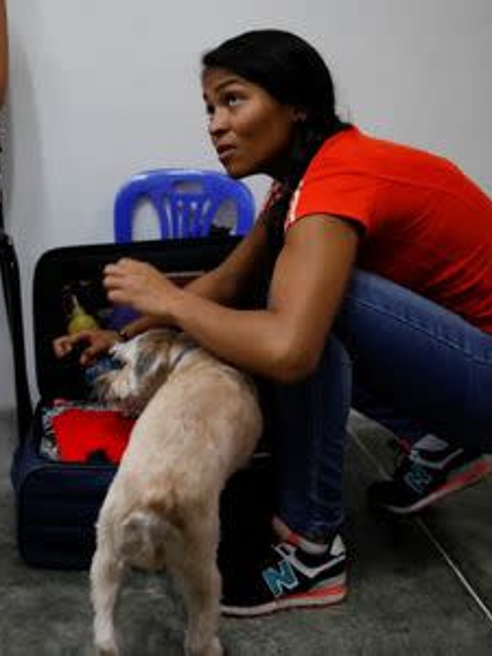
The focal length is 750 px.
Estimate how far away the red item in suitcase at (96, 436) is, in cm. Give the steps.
Edge pixels: (51, 422), (133, 426)
Physical size: about 17.1 cm
Apparent size = sqrt((133 - 51)^2 + (426 - 422)^2) = 82 px
Depth = focal length * physical size / apparent size = 750 * 17.1 / 82 = 156.4 cm
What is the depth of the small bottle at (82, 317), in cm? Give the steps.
Edge pixels: (71, 293), (71, 335)
Physical size: about 10.8 cm
Apparent size = 335 - 293 = 42 px
Depth = focal length * physical size / apparent size = 750 * 10.8 / 42 = 192.9 cm
